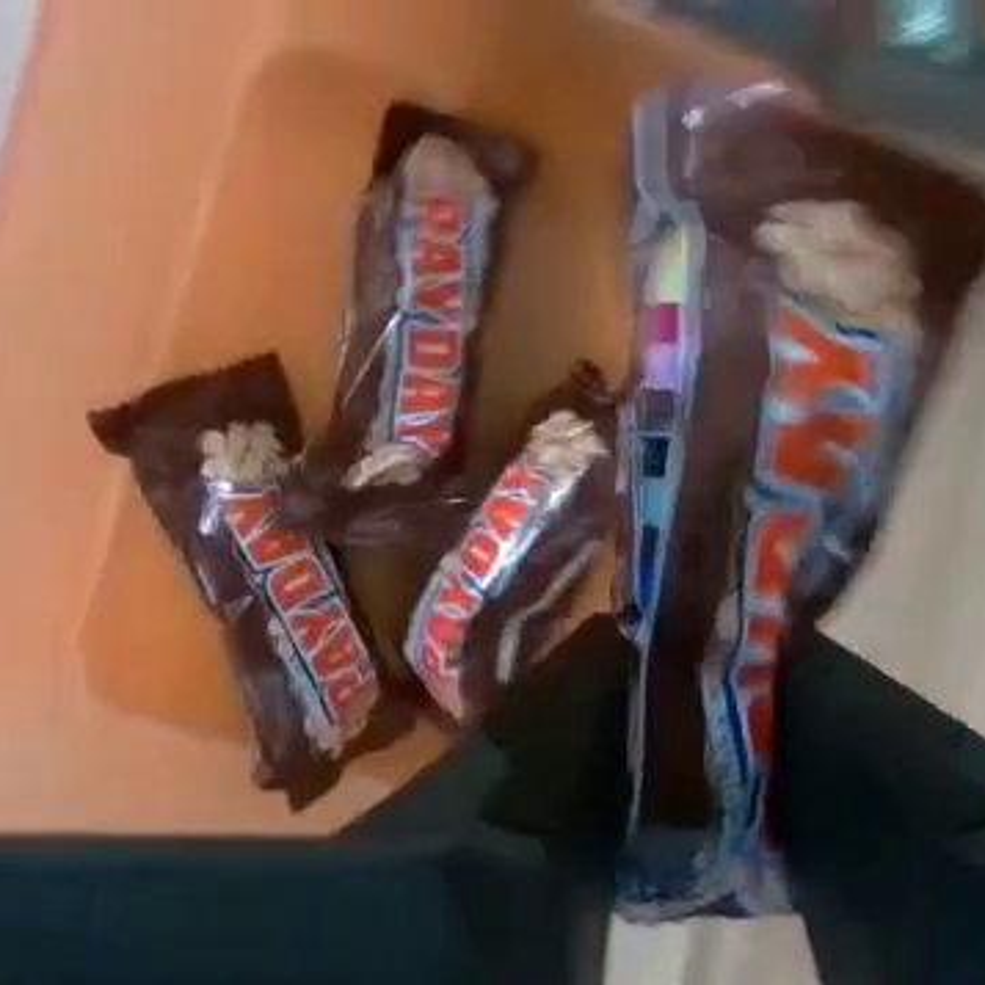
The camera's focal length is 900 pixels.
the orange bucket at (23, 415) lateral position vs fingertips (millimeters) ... 152 to the left
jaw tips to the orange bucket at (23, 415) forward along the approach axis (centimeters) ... 10.7
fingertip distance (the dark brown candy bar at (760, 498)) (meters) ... 0.030
